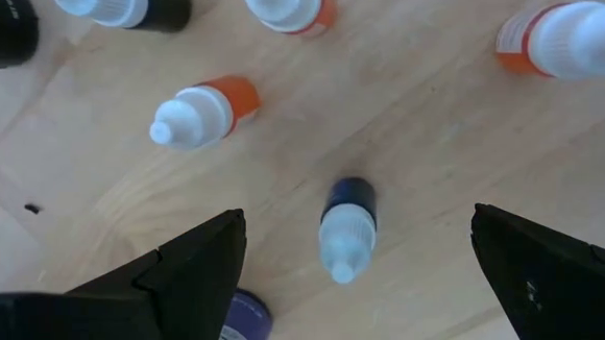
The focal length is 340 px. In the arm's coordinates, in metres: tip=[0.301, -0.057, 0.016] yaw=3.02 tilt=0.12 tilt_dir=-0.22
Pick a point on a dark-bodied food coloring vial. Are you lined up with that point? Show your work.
Dark-bodied food coloring vial: at (346, 228)
Where the gripper would land: (356, 214)
Gap right in the picture ≈ -0.003 m
Gap up in the picture ≈ 0.000 m
Picture right, in the arm's axes = (cos(yaw), sin(yaw)) = (cos(3.02), sin(3.02)) = (-0.993, 0.121)
Picture up, in the arm's axes = (-sin(yaw), cos(yaw)) = (-0.121, -0.993)
Move = gap right · picture right + gap up · picture up = -0.003 · (-0.993, 0.121) + 0.000 · (-0.121, -0.993) = (0.003, 0.000) m
New position = tip + move = (0.301, -0.057) + (0.003, 0.000) = (0.304, -0.057) m
Length of the move = √(0.003² + 0.000²) = 0.003 m
Lined up (within 0.02 m)? 0.003 < 0.02, so yes
